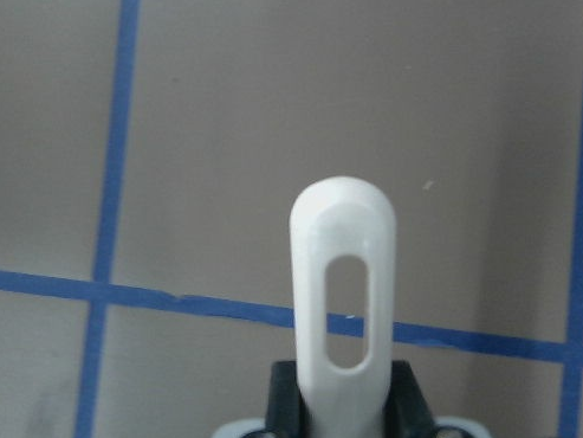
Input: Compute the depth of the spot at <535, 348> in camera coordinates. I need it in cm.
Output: Around 26.6 cm
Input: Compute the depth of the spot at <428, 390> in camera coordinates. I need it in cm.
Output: Around 27.0 cm
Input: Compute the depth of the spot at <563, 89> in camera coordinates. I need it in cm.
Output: Around 26.5 cm
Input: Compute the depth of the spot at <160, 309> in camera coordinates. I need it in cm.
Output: Around 28.1 cm
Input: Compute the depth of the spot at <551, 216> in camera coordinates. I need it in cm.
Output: Around 26.5 cm
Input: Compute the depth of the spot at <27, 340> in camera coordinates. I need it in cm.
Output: Around 28.6 cm
